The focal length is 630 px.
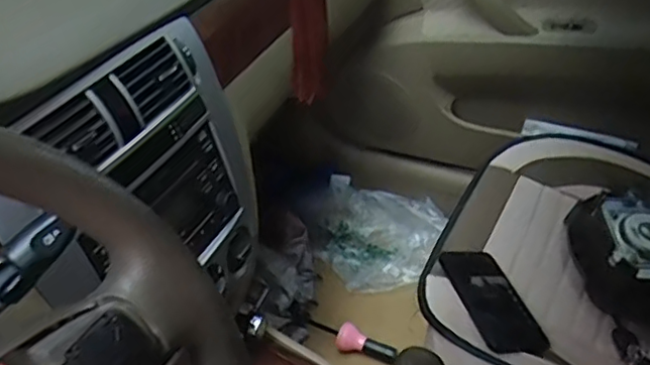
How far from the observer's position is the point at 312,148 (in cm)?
134.9

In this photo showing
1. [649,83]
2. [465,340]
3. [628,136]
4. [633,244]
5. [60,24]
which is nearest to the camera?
[60,24]

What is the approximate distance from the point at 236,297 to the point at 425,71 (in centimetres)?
63.8

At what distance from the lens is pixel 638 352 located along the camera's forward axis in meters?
0.761

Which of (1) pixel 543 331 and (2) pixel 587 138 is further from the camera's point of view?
(2) pixel 587 138

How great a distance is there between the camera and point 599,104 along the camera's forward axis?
1029 millimetres

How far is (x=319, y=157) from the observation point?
53.62 inches

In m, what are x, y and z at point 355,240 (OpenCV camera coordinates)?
(0.064, 0.120, 1.310)

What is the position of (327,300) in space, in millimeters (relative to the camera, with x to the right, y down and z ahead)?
(5, 227, 1217)

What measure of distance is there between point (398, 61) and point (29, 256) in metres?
0.919

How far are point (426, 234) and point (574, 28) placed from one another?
0.472 m

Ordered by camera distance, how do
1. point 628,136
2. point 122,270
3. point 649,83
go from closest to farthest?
point 122,270 < point 649,83 < point 628,136

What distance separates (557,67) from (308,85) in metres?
0.701

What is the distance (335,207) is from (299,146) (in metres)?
0.157

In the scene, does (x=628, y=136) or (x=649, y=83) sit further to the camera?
(x=628, y=136)

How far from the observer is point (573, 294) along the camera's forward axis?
0.825 meters

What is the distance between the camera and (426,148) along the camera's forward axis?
1257 mm

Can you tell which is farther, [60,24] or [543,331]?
[543,331]

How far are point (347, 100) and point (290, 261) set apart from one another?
35.1 cm

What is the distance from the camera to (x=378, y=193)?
1.301m

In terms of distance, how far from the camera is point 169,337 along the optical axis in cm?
31.9

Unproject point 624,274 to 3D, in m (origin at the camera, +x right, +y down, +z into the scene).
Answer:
(0.375, 0.116, 0.795)

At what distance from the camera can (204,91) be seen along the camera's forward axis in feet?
2.074
